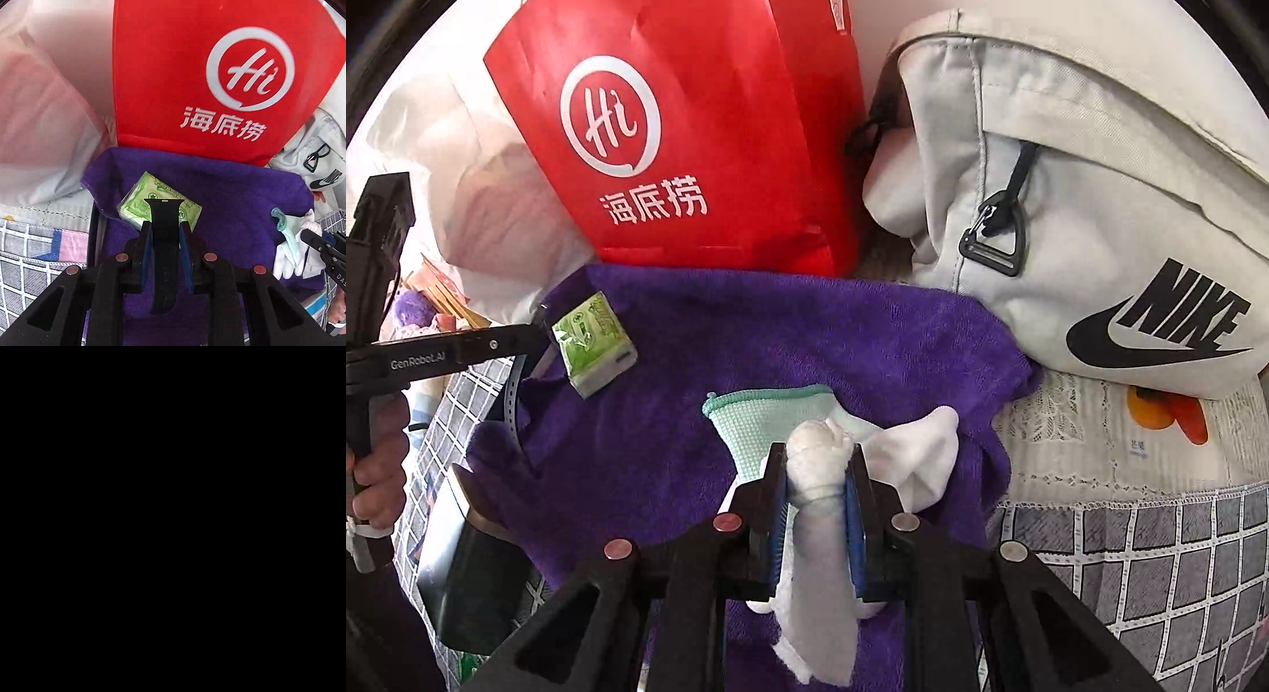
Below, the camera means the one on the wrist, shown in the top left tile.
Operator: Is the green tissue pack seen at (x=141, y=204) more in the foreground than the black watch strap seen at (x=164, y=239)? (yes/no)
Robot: no
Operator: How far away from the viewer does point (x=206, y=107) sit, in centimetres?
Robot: approx. 14.2 cm
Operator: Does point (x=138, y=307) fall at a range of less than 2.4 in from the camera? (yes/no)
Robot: no
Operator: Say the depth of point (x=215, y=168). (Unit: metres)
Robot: approx. 0.202 m
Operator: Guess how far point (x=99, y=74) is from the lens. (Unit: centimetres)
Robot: approx. 18.1 cm
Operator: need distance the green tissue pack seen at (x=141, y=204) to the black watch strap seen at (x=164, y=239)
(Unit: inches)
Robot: approx. 2.0 in
